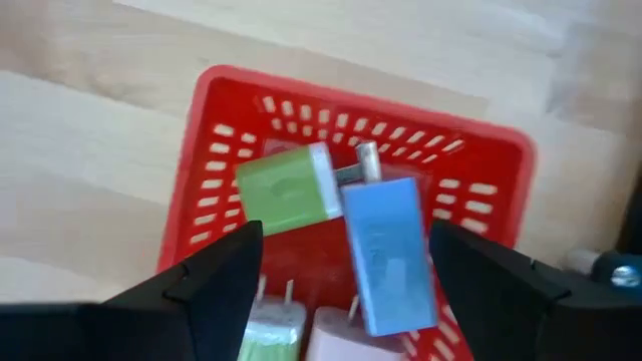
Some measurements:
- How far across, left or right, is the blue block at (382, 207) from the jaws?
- Right 11mm.
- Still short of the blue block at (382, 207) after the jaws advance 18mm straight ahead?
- Nope.
